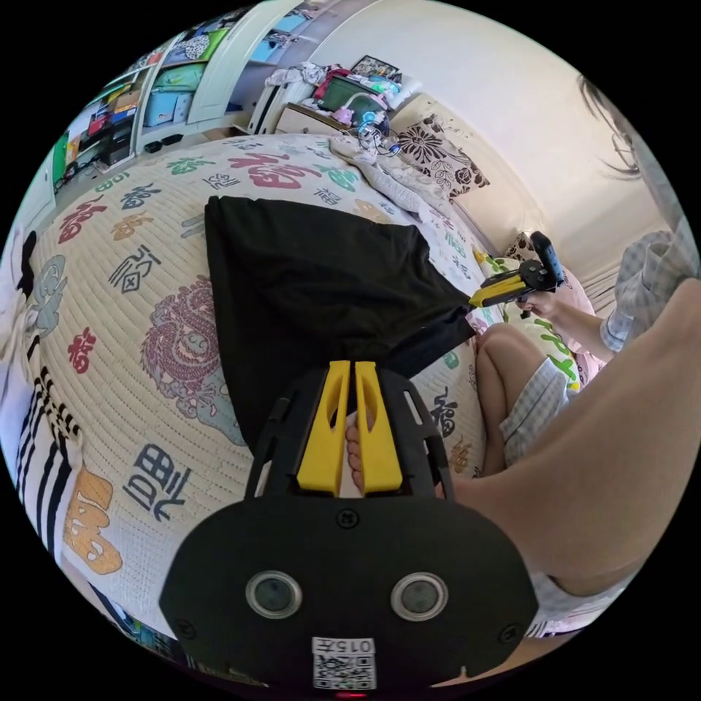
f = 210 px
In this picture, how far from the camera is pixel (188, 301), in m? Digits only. 0.163
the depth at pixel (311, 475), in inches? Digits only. 2.4
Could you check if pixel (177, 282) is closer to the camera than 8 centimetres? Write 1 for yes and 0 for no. 0
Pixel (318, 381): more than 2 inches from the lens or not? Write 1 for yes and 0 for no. 1
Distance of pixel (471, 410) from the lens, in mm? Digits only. 367
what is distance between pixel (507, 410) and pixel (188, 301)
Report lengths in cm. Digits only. 55.5
